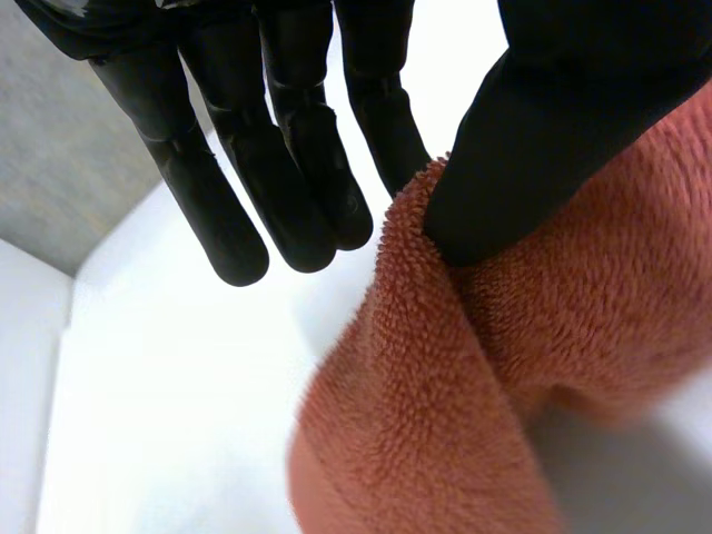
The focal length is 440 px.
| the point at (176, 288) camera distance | 418 millimeters |
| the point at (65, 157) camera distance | 596 millimeters |
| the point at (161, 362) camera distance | 356 millimeters |
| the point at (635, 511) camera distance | 146 millimeters |
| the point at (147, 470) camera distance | 290 millimeters |
